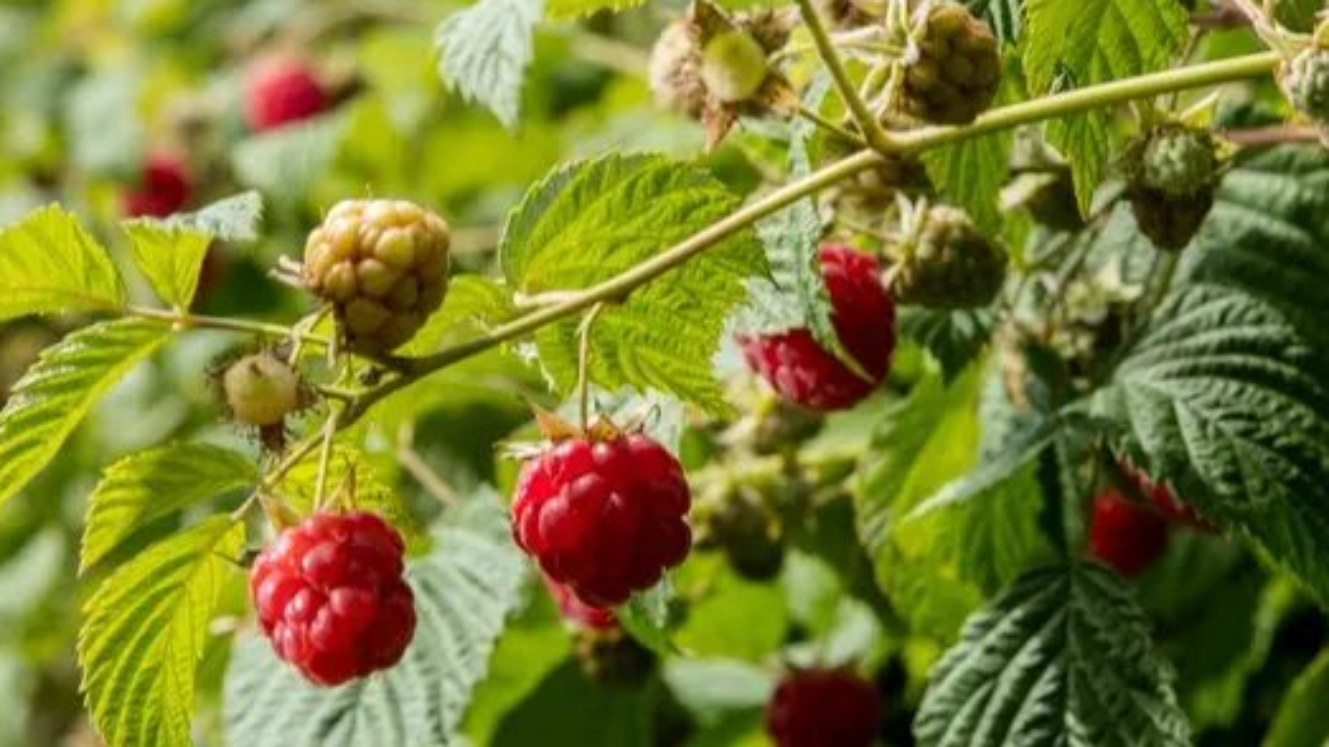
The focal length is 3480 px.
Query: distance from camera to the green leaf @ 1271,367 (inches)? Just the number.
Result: 17.1
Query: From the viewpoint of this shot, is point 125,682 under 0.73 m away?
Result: Yep.
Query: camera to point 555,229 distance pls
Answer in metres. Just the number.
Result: 0.404
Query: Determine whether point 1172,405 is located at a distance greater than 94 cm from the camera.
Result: Nope.
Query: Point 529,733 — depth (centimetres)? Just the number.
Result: 53.1
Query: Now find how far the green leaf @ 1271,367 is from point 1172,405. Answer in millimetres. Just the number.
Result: 13
